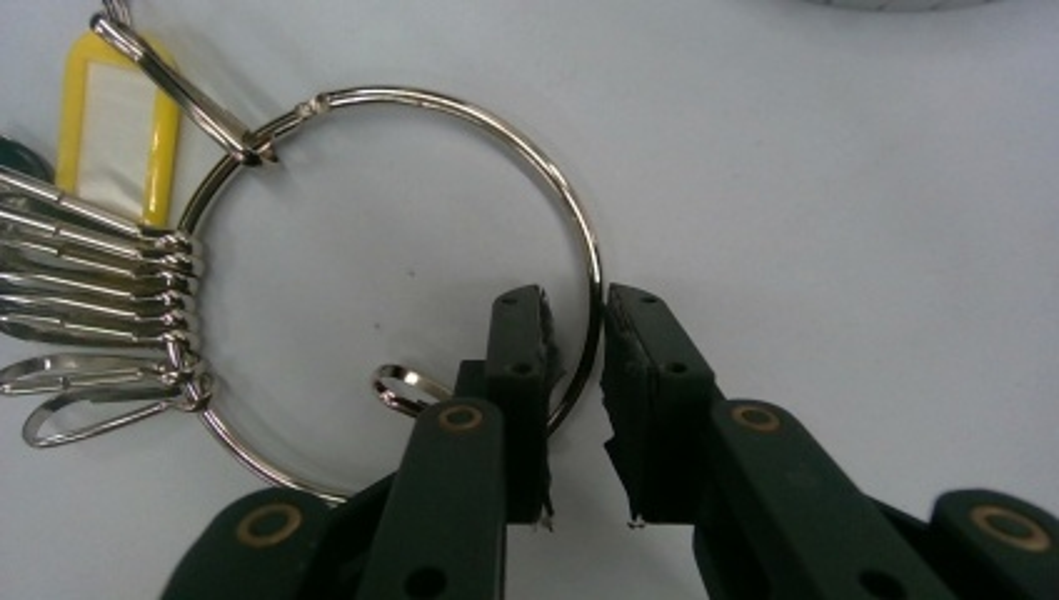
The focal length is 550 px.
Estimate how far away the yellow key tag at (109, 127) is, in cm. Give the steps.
Physical size ≈ 2.3 cm
Endpoints: (62, 122), (176, 135)
Size in the image = √((176 - 62)² + (135 - 122)²) = 115 px
Depth = focal length × physical size / size in the image = 550 × 2.3 / 115 = 11.0 cm
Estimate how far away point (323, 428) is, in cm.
11.9
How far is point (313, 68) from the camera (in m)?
0.109
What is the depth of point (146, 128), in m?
0.109
